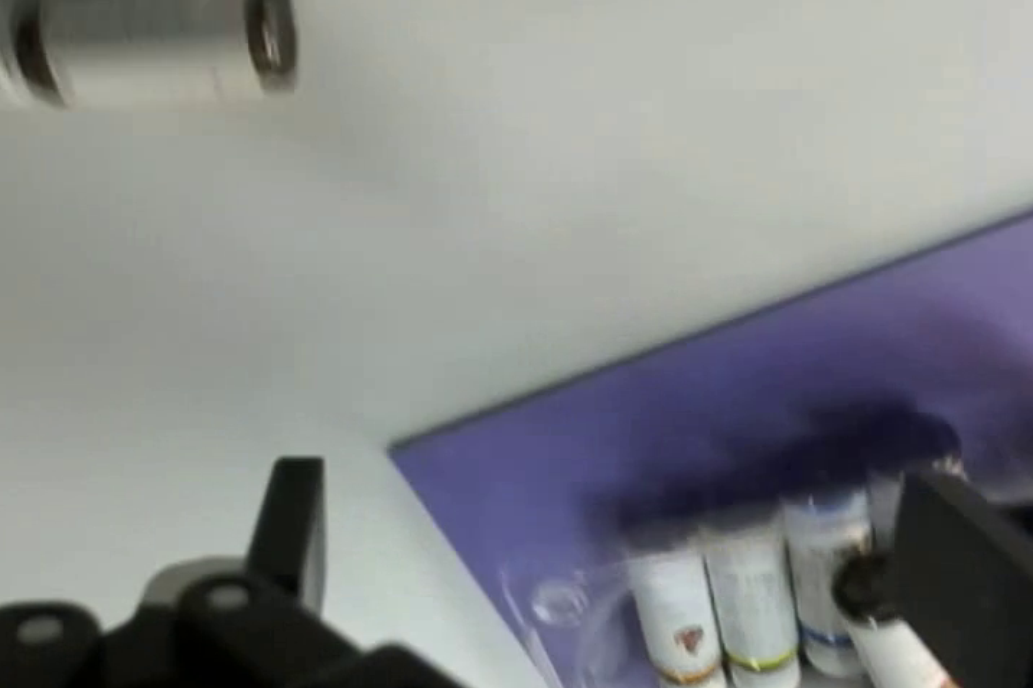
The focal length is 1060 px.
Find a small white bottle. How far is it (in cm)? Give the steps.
Position in the image: (746, 560)
Edges: (718, 612), (792, 600)
Apparent size = sqrt((792 - 718)**2 + (612 - 600)**2) = 75 px
True size ~ 2.2 cm
Depth = focal length * true size / apparent size = 1060 * 2.2 / 75 = 31.1 cm
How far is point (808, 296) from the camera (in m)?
0.286
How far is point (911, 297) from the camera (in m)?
0.282
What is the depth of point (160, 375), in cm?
33.6
